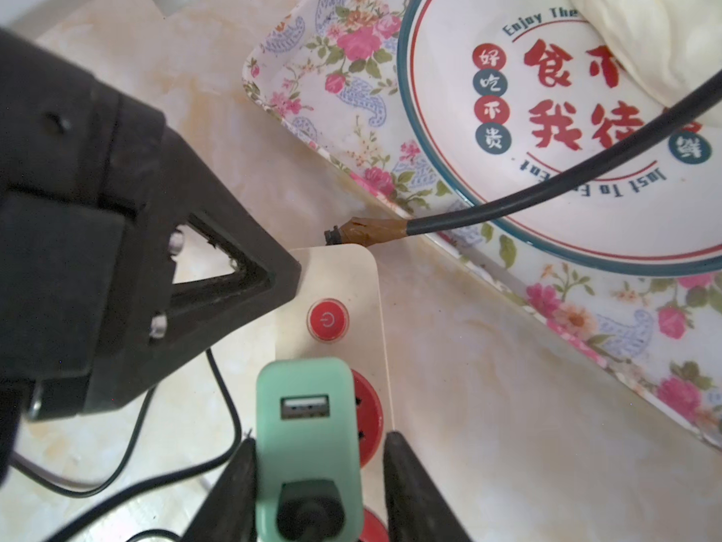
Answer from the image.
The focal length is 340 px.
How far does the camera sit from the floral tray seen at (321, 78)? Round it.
Around 20 cm.
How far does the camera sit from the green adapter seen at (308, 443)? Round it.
Around 9 cm.
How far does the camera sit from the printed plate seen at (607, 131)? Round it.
Around 20 cm.
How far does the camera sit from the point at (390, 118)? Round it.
Around 20 cm.
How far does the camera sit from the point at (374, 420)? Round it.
Around 13 cm.
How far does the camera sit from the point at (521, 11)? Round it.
Around 21 cm.
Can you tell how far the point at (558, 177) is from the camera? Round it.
Around 14 cm.
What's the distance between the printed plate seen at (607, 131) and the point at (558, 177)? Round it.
Around 8 cm.
